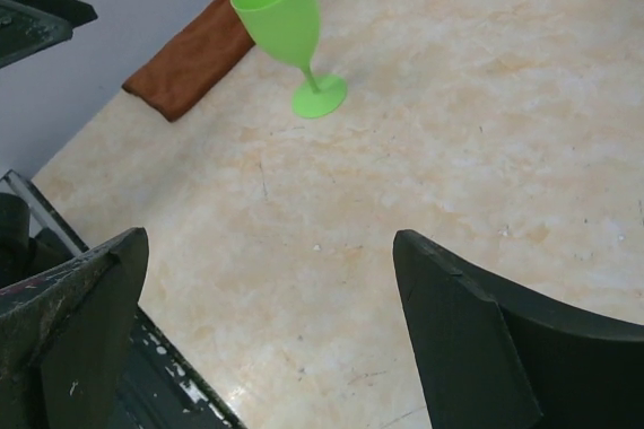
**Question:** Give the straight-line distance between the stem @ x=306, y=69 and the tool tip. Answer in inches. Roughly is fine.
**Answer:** About 16 in.

